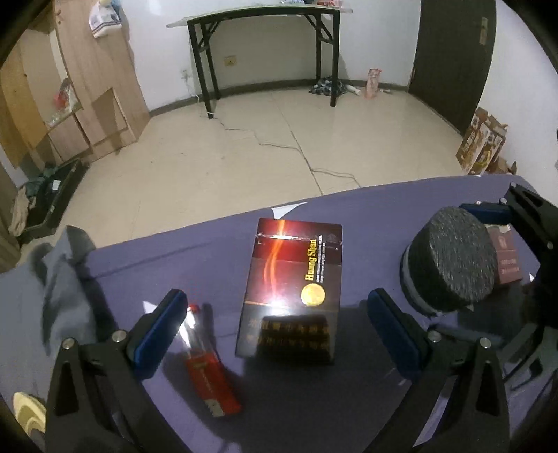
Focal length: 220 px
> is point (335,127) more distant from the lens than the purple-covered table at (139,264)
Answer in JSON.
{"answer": true}
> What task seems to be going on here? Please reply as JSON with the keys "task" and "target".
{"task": "possibly reaching to pick up an object", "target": "dark red box with gold lettering"}
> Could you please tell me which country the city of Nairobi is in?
Nairobi is in Kenya.
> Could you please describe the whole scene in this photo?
A dark red box with gold lettering sits on a purple-blue surface, with a slim red and white object to its left and black gripper parts reaching in from the lower edge. At the right, another black device holds a round dark object. Behind them is a pale tiled floor with a table against a white wall.
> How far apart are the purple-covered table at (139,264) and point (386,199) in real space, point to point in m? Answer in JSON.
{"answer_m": 0.204}
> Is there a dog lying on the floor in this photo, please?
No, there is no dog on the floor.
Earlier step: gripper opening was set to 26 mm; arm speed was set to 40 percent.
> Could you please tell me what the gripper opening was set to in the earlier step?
26 mm
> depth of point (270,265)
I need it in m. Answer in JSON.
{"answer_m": 0.132}
